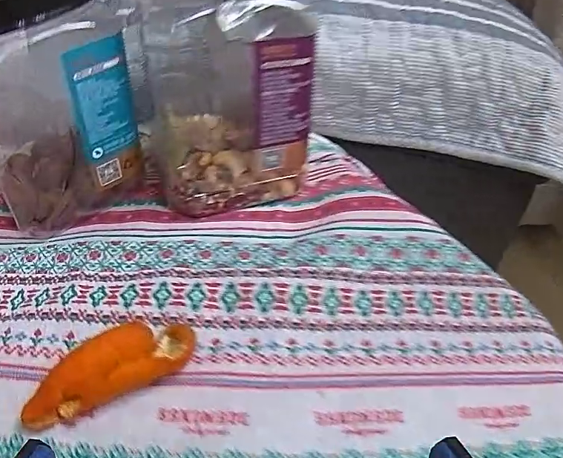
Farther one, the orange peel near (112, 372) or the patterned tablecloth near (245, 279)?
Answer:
patterned tablecloth
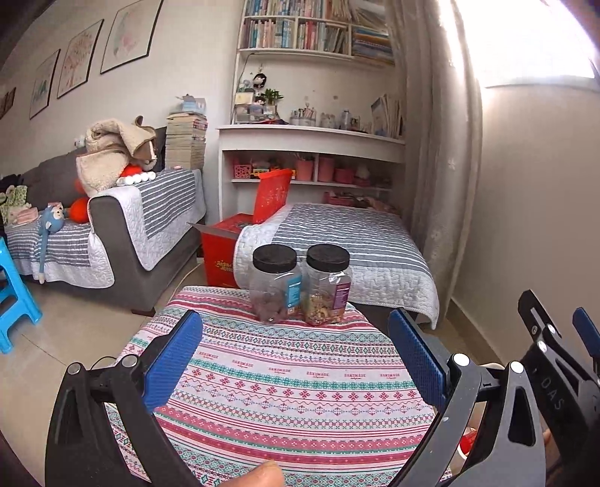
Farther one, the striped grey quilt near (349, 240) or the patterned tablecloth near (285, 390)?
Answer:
striped grey quilt
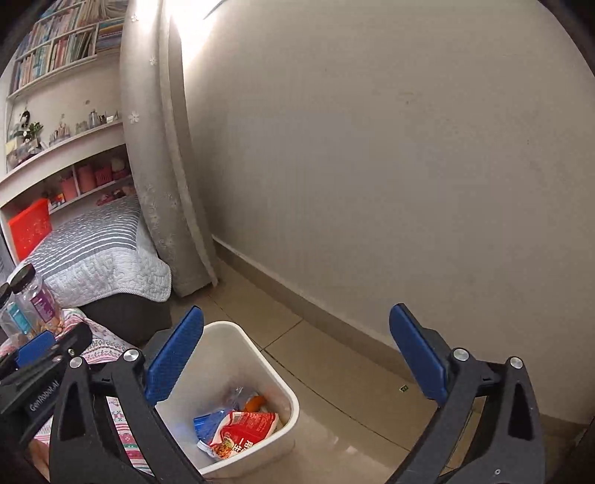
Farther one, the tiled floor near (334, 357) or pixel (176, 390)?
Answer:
tiled floor near (334, 357)
